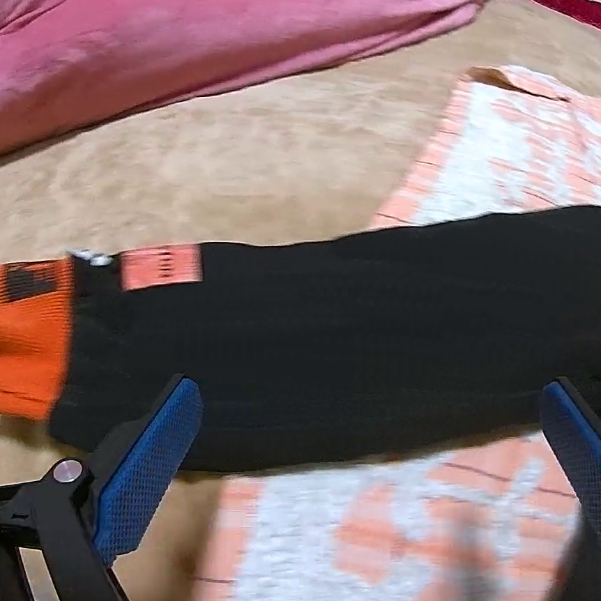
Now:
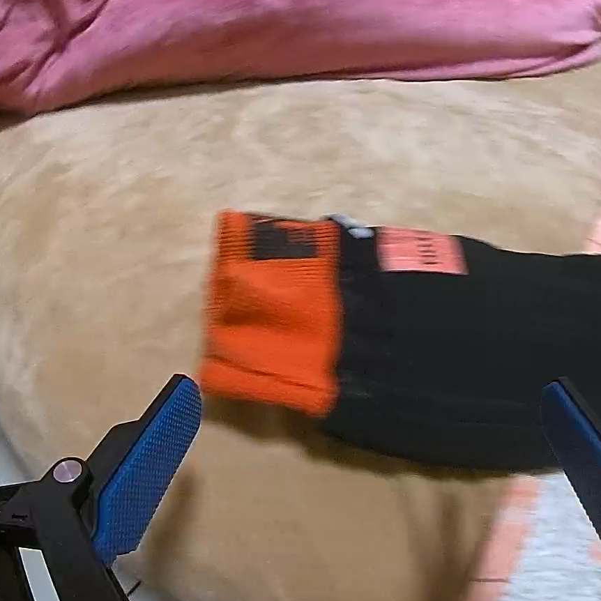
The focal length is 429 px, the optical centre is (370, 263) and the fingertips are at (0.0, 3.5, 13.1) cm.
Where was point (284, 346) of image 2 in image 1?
[22, 369]
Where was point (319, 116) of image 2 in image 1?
[120, 152]
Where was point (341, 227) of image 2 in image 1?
[79, 260]
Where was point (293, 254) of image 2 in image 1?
[38, 291]
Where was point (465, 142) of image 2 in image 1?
[257, 143]
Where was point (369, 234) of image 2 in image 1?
[110, 261]
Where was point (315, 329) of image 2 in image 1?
[47, 353]
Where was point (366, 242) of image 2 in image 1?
[107, 269]
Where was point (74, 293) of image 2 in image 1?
out of view
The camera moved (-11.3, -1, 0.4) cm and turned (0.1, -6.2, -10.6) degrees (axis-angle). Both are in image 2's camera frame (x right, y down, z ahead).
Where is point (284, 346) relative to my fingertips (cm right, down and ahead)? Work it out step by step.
In image 1: (22, 369)
Lens distortion: too large to triangulate
Estimated depth: about 15.3 cm
Right of the camera = (x - centre x) * depth / focal length = (284 - 370) * 15.3 / 429 = -3.1 cm
Down from the camera = (y - centre y) * depth / focal length = (346 - 263) * 15.3 / 429 = 3.0 cm
Offset = (right, down, depth) - fingertips = (-3.1, 3.0, 15.3) - (0.0, 3.5, 13.1) = (-3.1, -0.5, 2.2) cm
Between the fingers? no
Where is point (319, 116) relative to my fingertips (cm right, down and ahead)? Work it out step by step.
In image 1: (120, 152)
Lens distortion: too large to triangulate
Estimated depth: about 31.7 cm
Right of the camera: about -3.9 cm
Down from the camera: about -11.4 cm
Offset = (right, down, depth) - fingertips = (-3.9, -11.4, 31.7) - (0.0, 3.5, 13.1) = (-3.9, -14.9, 18.6) cm
Between the fingers? no
